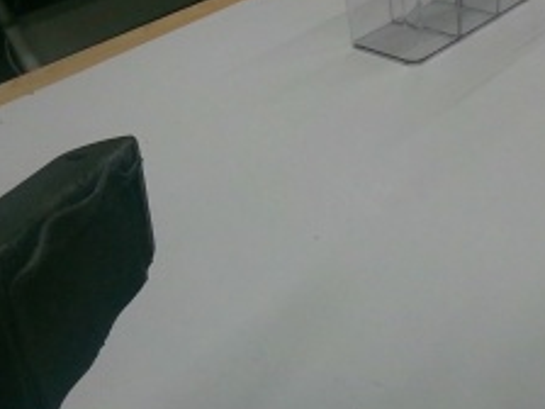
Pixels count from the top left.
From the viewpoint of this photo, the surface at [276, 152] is 11 inches away.
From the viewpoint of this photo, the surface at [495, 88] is 11 inches away.
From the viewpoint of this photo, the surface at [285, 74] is 13 inches away.
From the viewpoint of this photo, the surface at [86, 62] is 17 inches away.
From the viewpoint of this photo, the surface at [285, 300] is 8 inches away.
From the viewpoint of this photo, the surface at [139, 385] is 7 inches away.
